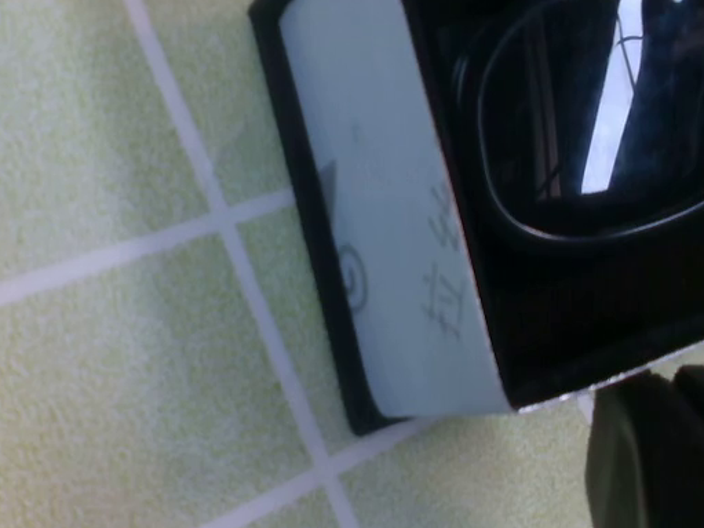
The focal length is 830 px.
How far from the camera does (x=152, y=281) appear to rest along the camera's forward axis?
0.386ft

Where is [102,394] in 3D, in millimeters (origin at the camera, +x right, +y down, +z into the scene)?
(-33, 18, 112)

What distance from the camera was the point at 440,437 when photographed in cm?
13.0

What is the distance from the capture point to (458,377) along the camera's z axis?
0.103 meters

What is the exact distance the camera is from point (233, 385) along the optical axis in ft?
0.391

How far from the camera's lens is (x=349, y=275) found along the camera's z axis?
123 mm

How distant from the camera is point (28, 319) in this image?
0.362ft

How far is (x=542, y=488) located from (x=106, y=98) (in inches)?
3.57

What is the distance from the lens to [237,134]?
12.8 cm

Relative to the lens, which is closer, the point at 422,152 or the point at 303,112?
the point at 422,152

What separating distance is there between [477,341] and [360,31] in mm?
41

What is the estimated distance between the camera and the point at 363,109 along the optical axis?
4.26 inches

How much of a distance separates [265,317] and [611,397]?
0.163 feet

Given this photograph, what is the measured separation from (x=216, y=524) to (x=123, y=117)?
59 millimetres

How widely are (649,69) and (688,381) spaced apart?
44 millimetres

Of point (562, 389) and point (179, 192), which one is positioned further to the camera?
point (179, 192)

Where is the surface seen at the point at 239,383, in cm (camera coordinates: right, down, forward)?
(-1.6, 1.7, 11.9)

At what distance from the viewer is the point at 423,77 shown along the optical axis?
0.314 feet

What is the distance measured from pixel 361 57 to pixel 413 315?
34 millimetres

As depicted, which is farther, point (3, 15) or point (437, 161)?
point (3, 15)

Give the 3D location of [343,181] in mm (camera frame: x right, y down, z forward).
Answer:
(-1, -12, 117)
